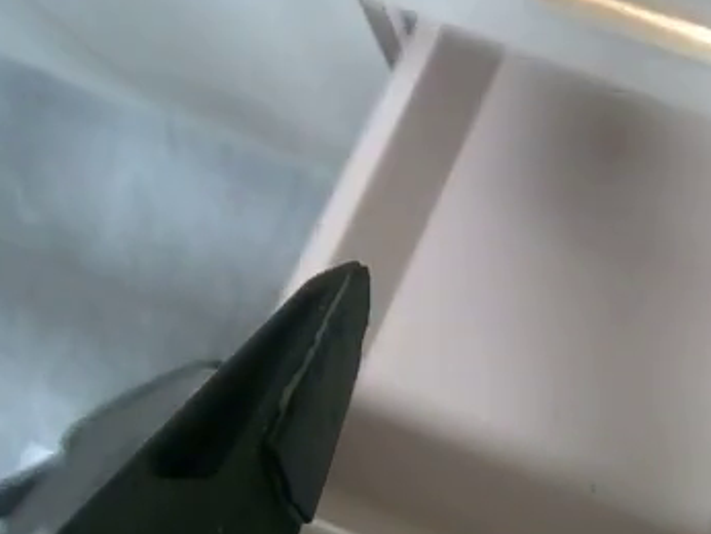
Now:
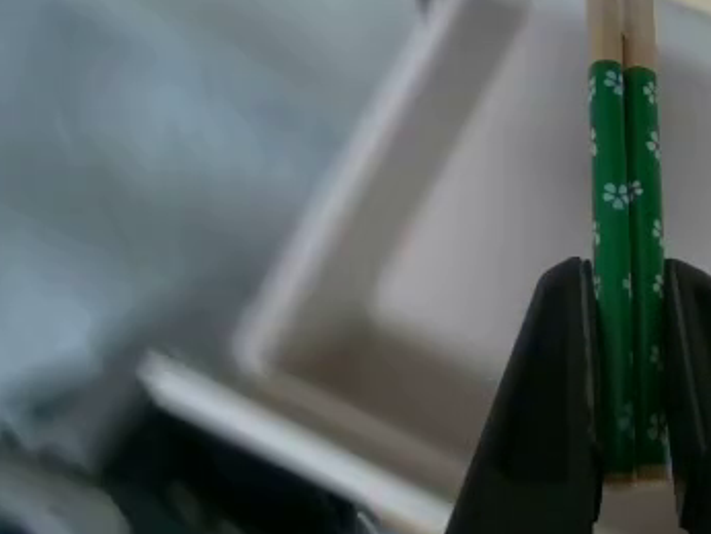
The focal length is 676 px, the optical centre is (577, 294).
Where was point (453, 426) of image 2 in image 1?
[455, 508]
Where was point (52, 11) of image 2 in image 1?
[6, 84]
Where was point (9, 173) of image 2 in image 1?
out of view
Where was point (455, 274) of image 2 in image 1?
[445, 342]
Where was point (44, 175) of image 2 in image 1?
[6, 256]
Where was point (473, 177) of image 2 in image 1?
[458, 236]
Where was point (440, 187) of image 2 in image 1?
[423, 250]
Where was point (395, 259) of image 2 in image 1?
[380, 331]
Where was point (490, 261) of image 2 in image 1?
[482, 325]
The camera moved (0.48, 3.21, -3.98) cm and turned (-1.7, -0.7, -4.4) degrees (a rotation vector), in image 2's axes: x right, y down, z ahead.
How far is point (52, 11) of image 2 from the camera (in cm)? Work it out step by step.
In image 1: (6, 84)
Lens distortion: small
With the camera's turn undone = (6, 84) rotated by (1.7, 0.7, 4.4) degrees = (33, 21)
Parallax in x = 33 − 52 = -19 px
Pixels from centre = 33 − 577 = -544 px
Depth = (focal length × move right − pixels from centre × move ahead) ÷ parallax = (676 × 0.48 − (-544) × (-3.98)) ÷ (-19) = (324.48 − 2165.12) ÷ (-19) = -1840.64 ÷ (-19) = 96.9 cm
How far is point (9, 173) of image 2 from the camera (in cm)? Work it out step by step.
In image 1: out of view, so can't triangulate
Depth by eye ≈ 95.3 cm
